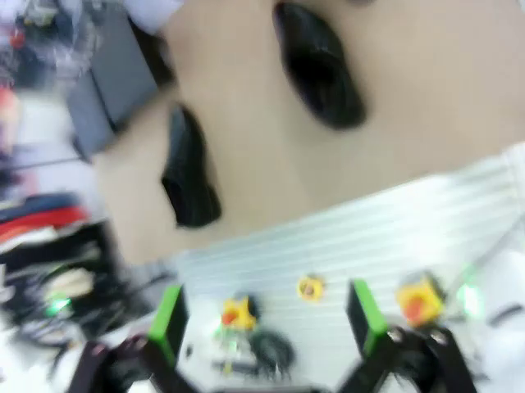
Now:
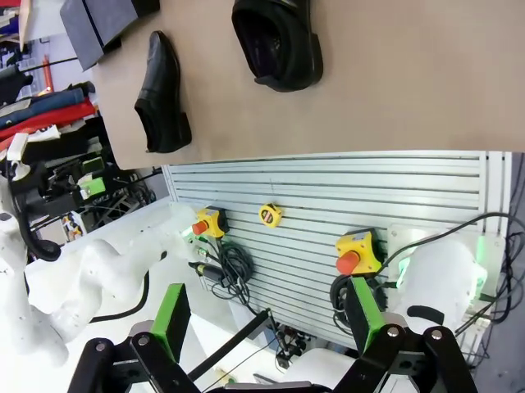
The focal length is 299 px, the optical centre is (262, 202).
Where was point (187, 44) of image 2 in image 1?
[212, 112]
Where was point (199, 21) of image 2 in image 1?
[225, 87]
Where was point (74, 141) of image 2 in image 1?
[70, 244]
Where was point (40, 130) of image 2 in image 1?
[35, 230]
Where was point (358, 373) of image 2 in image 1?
on the gripper
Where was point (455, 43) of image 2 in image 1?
[475, 59]
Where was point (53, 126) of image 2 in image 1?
[48, 227]
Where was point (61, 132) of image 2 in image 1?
[56, 234]
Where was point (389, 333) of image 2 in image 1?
on the gripper
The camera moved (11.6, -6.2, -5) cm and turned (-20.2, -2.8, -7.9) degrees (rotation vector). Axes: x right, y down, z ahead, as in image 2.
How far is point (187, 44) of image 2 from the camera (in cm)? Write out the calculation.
Match in image 1: (212, 112)
Lens distortion: too large to triangulate
Depth: about 53.5 cm
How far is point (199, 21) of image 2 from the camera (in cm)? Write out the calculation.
Match in image 1: (225, 87)
Lens distortion: too large to triangulate
Depth: about 49.0 cm
